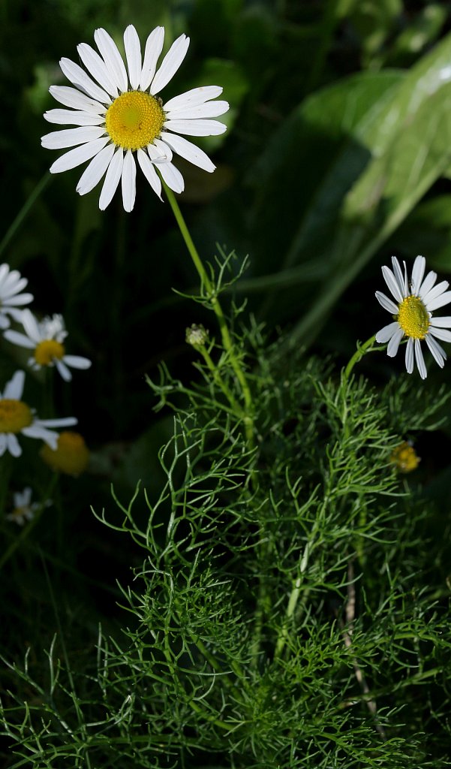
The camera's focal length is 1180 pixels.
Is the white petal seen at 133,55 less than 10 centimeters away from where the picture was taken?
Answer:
No.
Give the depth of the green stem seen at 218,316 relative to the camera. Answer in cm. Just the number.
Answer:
26.8
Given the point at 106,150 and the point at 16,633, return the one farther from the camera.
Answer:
point at 16,633
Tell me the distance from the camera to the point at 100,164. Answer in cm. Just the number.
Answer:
24.9
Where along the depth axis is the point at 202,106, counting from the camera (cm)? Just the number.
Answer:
24.2
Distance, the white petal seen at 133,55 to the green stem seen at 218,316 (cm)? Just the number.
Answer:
6.0
